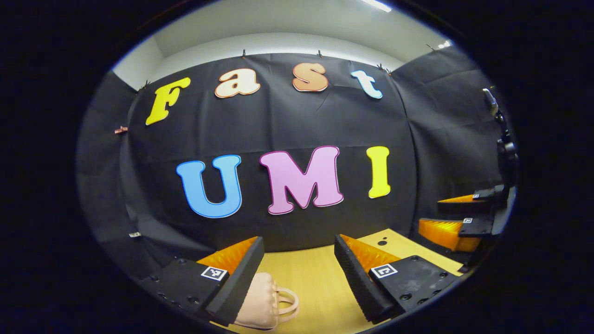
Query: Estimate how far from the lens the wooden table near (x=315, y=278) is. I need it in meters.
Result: 0.494 meters
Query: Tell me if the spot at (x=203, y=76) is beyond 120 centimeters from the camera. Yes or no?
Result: No
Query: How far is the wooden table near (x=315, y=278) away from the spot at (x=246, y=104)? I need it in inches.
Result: 38.0 inches
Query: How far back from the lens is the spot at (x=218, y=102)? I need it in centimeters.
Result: 59.7 centimeters
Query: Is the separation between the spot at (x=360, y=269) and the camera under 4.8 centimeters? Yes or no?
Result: No
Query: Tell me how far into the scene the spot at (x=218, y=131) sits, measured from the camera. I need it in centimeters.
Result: 60.5 centimeters
